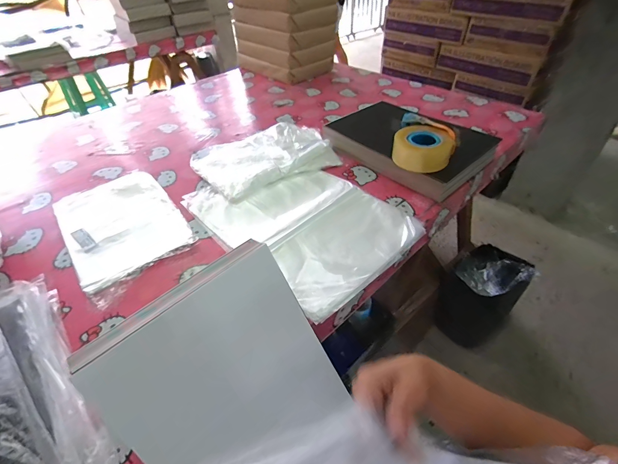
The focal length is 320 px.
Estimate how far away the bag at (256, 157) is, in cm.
86.7
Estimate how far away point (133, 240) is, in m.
0.682
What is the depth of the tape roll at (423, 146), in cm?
74.7
